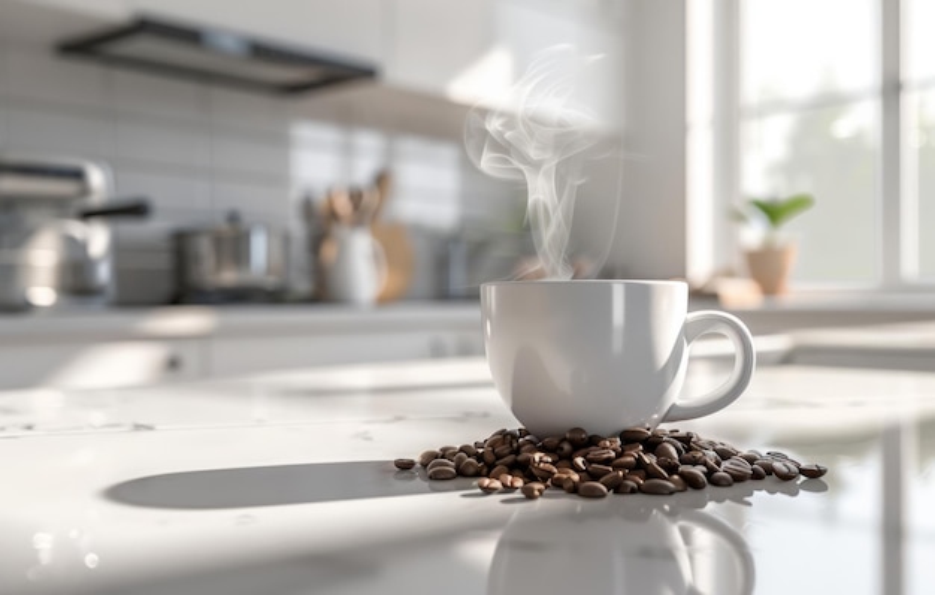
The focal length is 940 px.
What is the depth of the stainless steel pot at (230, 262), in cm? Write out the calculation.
Endpoints: (175, 256), (288, 256)
True size ~ 32.1 cm
Size in the image = 288 - 175 = 113 px
Distance from the camera = focal length * true size / size in the image = 940 * 32.1 / 113 = 267.0 cm
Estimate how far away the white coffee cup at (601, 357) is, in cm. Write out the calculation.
Endpoints: (485, 354), (755, 354)
True size ~ 16.3 cm
Size in the image = 755 - 485 = 270 px
Distance from the camera = focal length * true size / size in the image = 940 * 16.3 / 270 = 56.7 cm
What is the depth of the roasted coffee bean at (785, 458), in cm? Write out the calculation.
Endpoints: (765, 452), (800, 464)
True size ~ 2.2 cm
Size in the image = sqrt((800 - 765)**2 + (464 - 452)**2) = 37 px
Distance from the camera = focal length * true size / size in the image = 940 * 2.2 / 37 = 55.9 cm
